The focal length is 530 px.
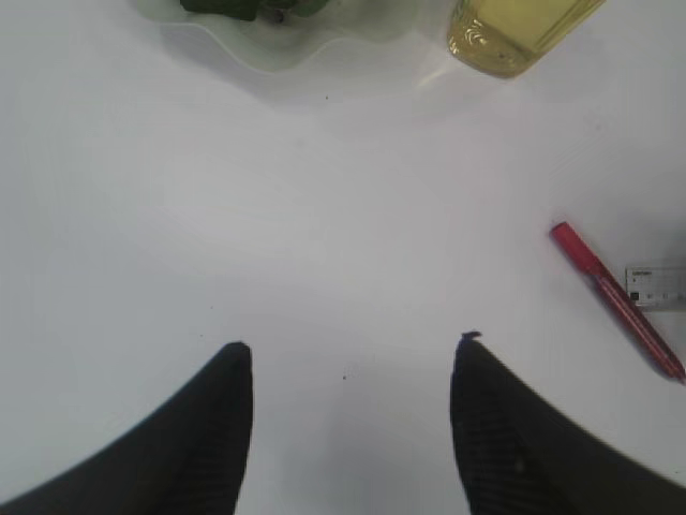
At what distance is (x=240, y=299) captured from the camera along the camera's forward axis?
319 mm

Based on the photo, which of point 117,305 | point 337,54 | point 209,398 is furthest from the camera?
point 337,54

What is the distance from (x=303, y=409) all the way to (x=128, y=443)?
251mm

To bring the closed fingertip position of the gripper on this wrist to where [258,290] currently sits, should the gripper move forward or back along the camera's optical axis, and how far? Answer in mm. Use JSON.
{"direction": "forward", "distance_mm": 200}

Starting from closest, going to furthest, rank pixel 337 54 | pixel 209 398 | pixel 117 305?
pixel 209 398 < pixel 117 305 < pixel 337 54

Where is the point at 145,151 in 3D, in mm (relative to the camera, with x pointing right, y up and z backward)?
(-119, 53, -319)

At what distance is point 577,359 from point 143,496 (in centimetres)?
32.8

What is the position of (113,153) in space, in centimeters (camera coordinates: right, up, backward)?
(-13.8, 5.2, -31.7)

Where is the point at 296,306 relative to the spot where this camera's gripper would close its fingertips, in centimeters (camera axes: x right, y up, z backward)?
(-3.1, -0.9, -20.2)

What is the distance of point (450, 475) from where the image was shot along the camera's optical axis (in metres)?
0.324

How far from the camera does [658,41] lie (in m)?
0.361

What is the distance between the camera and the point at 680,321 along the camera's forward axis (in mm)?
349

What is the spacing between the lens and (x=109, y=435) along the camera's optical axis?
30.6cm

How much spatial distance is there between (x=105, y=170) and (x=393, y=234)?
0.178 meters

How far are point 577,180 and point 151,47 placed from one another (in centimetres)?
28.2

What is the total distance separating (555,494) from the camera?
0.221ft

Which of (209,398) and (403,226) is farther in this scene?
(403,226)

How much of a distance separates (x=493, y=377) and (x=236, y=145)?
0.260 meters

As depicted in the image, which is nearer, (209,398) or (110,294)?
(209,398)

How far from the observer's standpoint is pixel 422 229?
0.335 metres

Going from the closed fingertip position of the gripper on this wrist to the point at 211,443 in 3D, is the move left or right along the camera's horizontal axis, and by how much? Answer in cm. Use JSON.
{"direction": "left", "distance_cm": 2.4}

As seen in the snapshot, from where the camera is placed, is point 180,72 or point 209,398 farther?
point 180,72

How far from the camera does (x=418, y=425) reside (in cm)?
32.5

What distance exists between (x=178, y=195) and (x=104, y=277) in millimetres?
64

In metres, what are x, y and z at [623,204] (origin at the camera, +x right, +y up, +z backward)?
(0.184, 0.024, -0.350)

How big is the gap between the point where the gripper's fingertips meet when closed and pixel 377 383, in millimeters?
212

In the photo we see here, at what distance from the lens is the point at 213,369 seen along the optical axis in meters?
0.102
